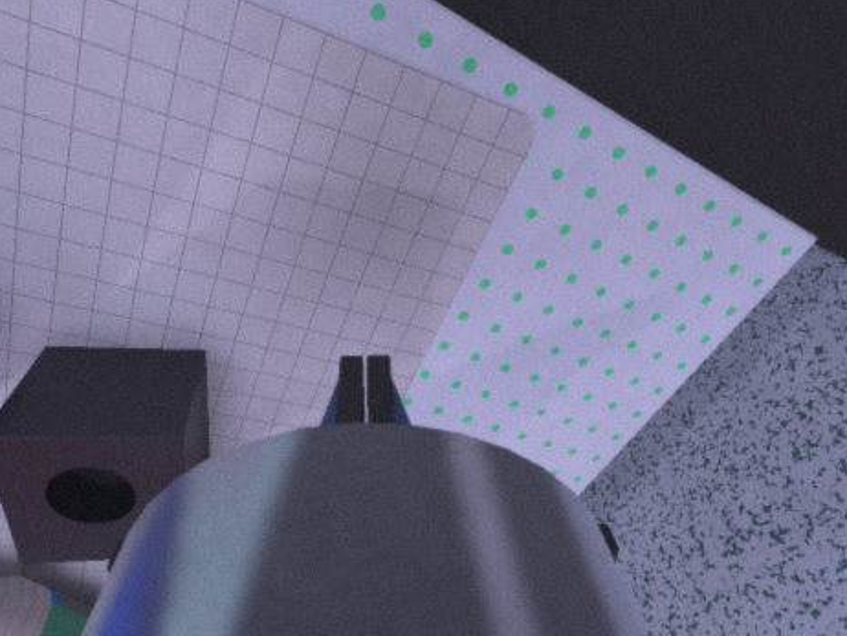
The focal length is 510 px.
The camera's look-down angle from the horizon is 54°.
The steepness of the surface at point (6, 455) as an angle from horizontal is 0°.
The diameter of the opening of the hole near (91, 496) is 0.035 meters.
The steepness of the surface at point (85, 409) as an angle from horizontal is 90°.
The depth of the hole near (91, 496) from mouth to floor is 0.020 meters.
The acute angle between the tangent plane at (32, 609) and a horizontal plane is 79°.
